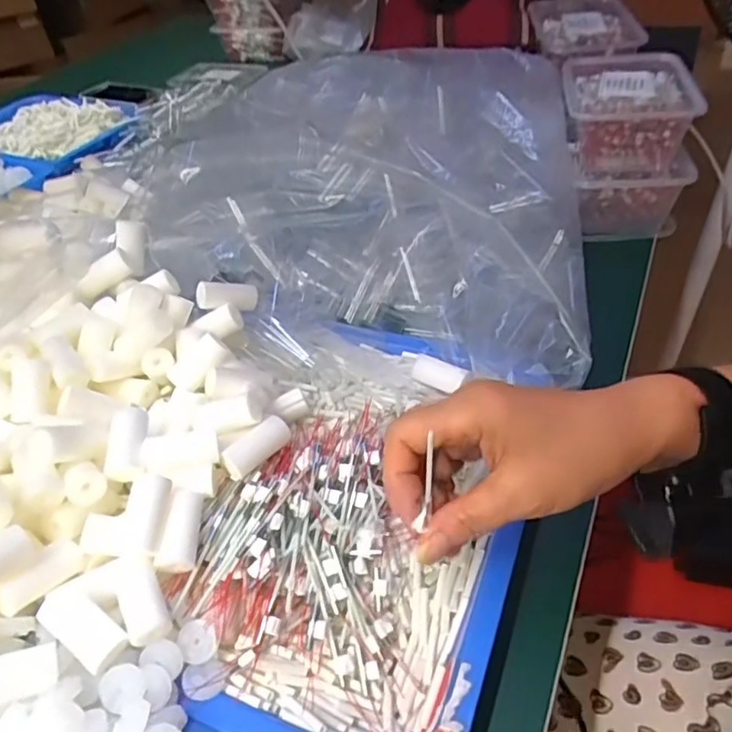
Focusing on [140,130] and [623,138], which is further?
[140,130]

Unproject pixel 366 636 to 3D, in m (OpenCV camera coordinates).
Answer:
(0.001, 0.145, 0.320)

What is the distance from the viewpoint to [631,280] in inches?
26.39

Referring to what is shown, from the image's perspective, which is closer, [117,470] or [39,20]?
[117,470]

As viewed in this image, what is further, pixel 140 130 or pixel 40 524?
pixel 140 130

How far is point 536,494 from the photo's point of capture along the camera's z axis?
0.277 metres

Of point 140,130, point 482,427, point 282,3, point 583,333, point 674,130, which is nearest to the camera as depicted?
point 482,427

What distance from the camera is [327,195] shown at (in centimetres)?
48.2

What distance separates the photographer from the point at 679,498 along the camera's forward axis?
0.312 metres

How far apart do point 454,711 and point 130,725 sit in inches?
5.83

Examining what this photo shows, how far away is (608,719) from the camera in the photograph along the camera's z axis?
45.8 cm

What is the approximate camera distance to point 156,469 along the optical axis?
0.336 meters

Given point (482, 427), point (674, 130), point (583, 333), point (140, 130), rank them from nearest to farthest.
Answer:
1. point (482, 427)
2. point (583, 333)
3. point (674, 130)
4. point (140, 130)

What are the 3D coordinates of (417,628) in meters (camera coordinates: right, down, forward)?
(0.029, 0.147, 0.334)

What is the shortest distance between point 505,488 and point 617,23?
62.1cm

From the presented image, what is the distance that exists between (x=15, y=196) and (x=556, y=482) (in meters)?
0.600

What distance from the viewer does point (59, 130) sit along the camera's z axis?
2.860 feet

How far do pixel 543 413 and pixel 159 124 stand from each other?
76.5cm

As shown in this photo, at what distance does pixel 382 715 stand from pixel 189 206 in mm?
451

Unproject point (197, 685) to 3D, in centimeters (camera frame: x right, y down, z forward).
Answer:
(-8.3, 15.8, 29.7)

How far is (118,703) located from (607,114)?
0.564 m

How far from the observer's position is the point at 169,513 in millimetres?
326

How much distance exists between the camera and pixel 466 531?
28.4 centimetres
